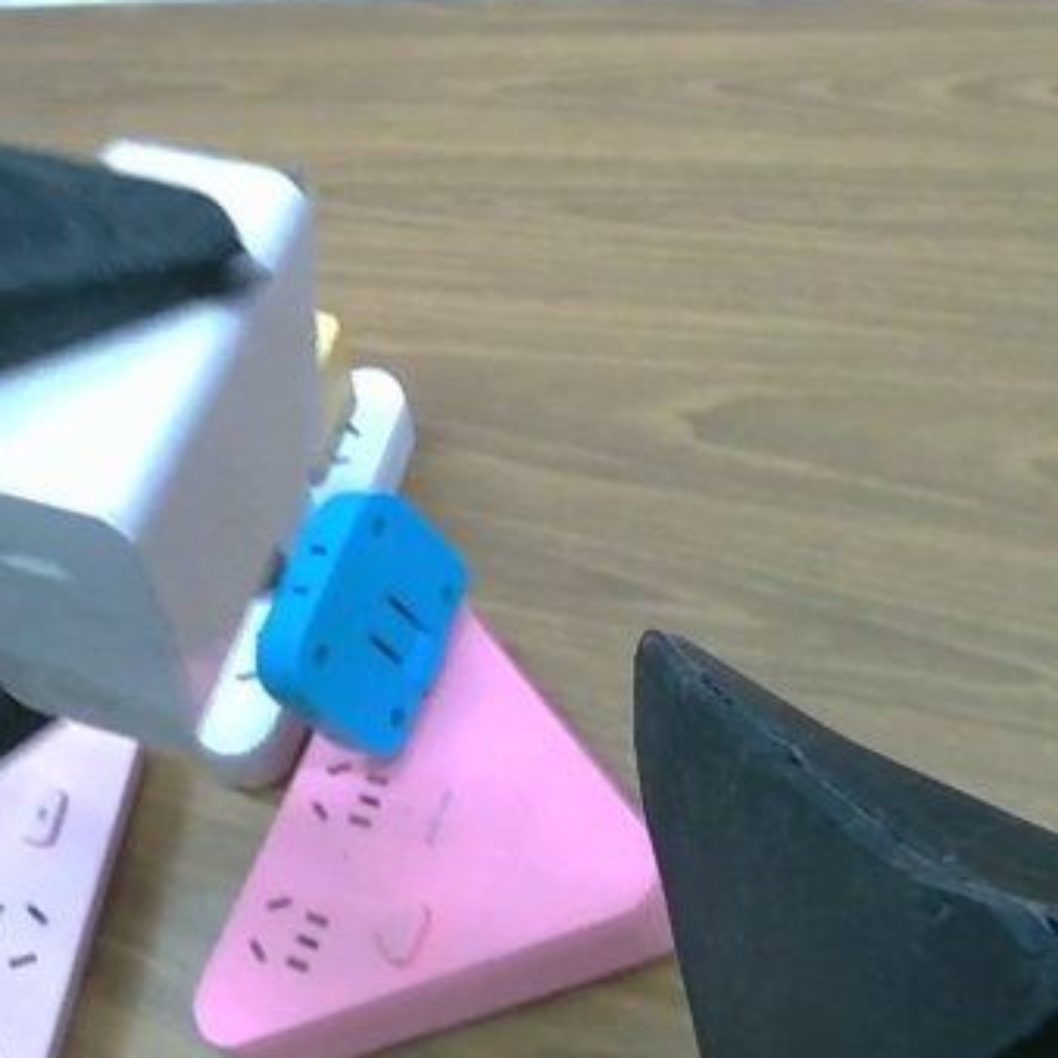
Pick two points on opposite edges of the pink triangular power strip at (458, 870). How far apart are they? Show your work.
Real span ≈ 12.2 cm
Edges: (236, 1054), (592, 760)
Span in pixels = √((592 - 236)² + (1054 - 760)²) = 462 px
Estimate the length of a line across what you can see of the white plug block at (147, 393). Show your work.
Real span ≈ 7.4 cm
Edges: (3, 681), (262, 165)
Span in pixels = √((262 - 3)² + (681 - 165)²) = 577 px
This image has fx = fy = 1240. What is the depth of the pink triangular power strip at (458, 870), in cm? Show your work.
Distance from the camera = focal length × real span / span in pixels = 1240 × 12.2 / 462 = 32.7 cm
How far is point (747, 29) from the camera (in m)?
0.53
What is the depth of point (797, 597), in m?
0.38
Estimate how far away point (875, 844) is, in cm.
8.6
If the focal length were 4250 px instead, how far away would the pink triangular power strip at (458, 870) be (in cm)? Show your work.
Distance from the camera = focal length × real span / span in pixels = 4250 × 12.2 / 462 = 112.2 cm
